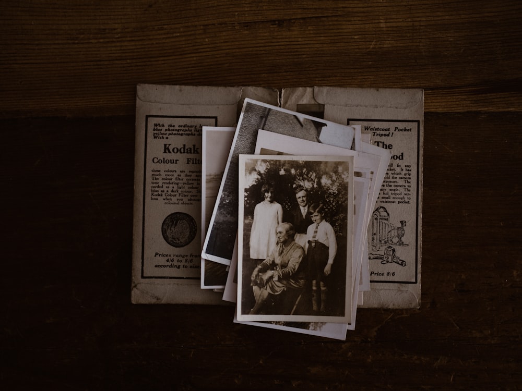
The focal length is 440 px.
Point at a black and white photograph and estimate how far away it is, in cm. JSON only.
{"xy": [246, 145], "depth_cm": 23.0}
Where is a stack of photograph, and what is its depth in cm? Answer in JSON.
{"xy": [288, 217], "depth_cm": 22.9}
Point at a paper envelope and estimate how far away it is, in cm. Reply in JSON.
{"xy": [397, 185], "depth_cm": 23.4}
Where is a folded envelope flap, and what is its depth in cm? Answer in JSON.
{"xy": [369, 97], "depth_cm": 23.4}
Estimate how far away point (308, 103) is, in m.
0.23
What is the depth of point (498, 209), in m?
0.24
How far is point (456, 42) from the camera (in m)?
0.23
